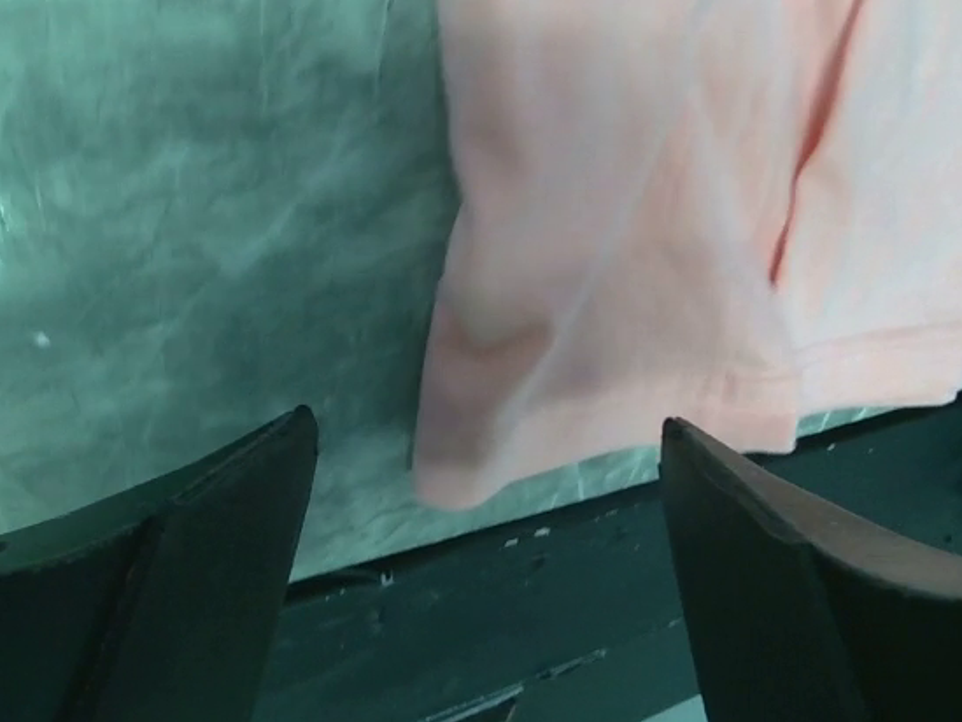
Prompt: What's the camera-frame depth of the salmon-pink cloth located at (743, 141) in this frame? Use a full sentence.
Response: The distance between the lens and the salmon-pink cloth is 0.194 meters.

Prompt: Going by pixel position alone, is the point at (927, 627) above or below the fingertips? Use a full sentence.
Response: The point at (927, 627) appears below the fingertips in the photo.

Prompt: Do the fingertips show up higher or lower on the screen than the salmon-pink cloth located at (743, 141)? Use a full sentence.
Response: In the frame, the fingertips appear lower than the salmon-pink cloth located at (743, 141).

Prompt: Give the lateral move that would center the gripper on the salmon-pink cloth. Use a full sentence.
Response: Seen from the wrist camera, the salmon-pink cloth is offset from the fingertips by 0.071 meters right.

